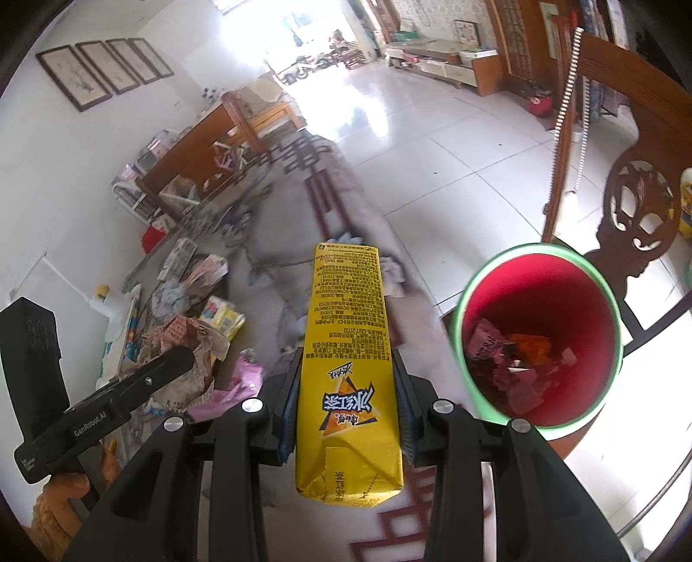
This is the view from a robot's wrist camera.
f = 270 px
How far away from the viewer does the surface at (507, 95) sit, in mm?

The camera is 1493 millimetres from the surface at (507, 95).

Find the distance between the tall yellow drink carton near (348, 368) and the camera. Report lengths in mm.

It's 100 millimetres away.

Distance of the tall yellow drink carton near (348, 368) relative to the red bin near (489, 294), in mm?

~331 millimetres

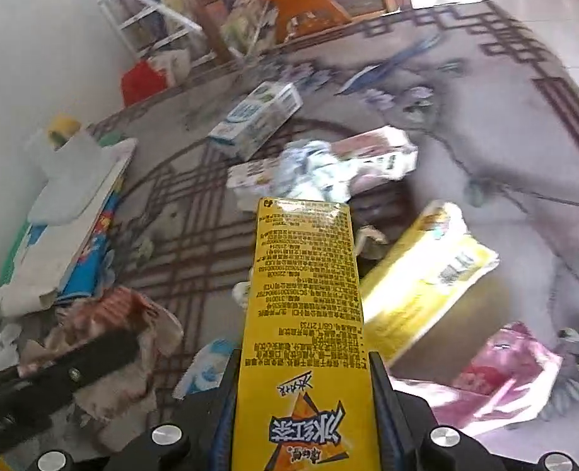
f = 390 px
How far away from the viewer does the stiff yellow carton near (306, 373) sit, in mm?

The camera is 98 millimetres from the stiff yellow carton near (306, 373).

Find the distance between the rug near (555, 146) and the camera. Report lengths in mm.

It's 304 millimetres away.

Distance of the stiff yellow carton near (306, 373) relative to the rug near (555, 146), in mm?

~349 millimetres

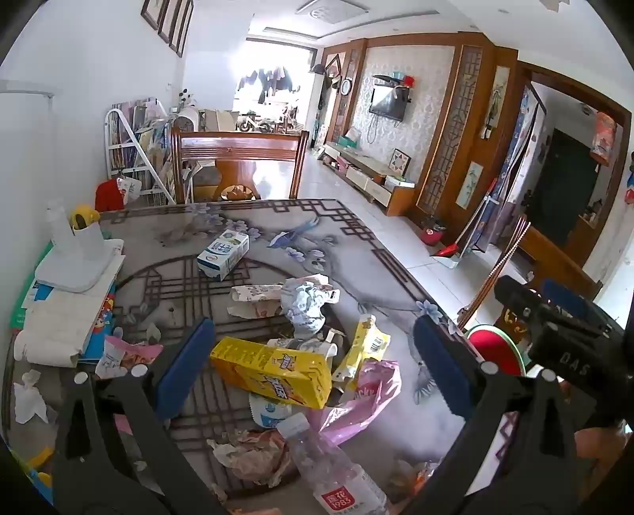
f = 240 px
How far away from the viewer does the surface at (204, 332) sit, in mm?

The camera is 97 millimetres from the surface at (204, 332).

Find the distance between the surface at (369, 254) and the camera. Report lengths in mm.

It's 573 millimetres away.

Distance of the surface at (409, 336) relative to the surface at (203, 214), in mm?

~552 millimetres

